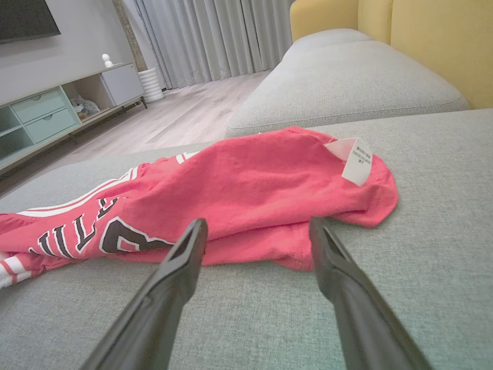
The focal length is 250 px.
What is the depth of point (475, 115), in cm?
32.7
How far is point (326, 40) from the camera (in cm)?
159.8
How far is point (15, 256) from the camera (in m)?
0.231
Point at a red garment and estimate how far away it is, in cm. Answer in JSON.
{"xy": [262, 181], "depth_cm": 20.1}
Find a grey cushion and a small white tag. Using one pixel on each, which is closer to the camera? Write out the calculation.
Grey cushion: pixel (470, 258), depth ≈ 15.4 cm
Small white tag: pixel (351, 149), depth ≈ 21.4 cm
Depths: 15.4 < 21.4
Closer to the camera: grey cushion
